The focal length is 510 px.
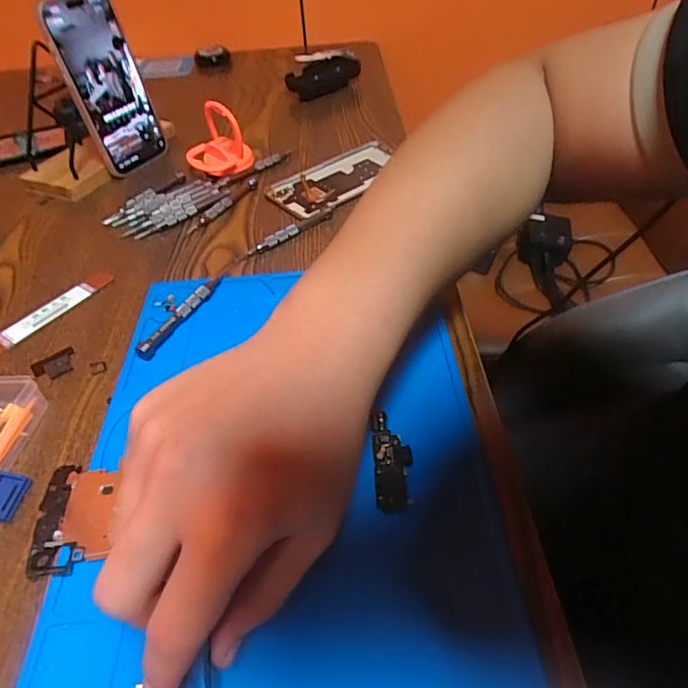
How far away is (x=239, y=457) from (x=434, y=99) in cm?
55.6

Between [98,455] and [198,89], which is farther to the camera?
[198,89]

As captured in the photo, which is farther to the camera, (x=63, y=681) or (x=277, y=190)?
(x=277, y=190)

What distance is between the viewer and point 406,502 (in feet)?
0.900

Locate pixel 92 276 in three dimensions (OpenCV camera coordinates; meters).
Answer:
(-0.217, -0.059, 0.440)

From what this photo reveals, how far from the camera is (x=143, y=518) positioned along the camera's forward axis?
172mm

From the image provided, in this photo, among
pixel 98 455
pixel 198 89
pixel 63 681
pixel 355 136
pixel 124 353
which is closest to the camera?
pixel 63 681

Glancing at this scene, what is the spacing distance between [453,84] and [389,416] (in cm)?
40.6

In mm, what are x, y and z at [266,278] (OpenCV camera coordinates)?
(-64, -54, 421)

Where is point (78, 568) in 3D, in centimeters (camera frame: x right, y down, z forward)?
(-13.5, 11.4, 26.0)

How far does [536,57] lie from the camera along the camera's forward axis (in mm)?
318

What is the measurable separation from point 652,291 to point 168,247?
0.543 metres

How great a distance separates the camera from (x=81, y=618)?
244mm

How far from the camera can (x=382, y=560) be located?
0.856 feet

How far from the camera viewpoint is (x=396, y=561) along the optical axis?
26.1 cm

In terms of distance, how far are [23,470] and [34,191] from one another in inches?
14.36

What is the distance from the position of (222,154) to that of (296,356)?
1.330ft

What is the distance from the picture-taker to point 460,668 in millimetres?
228

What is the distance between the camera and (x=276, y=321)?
0.227 m

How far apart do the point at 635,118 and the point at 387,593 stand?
10.84 inches

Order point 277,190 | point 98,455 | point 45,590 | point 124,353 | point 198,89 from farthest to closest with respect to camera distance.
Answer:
point 198,89 → point 277,190 → point 124,353 → point 98,455 → point 45,590

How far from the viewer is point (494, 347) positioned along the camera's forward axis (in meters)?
0.805

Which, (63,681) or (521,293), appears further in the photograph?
(521,293)
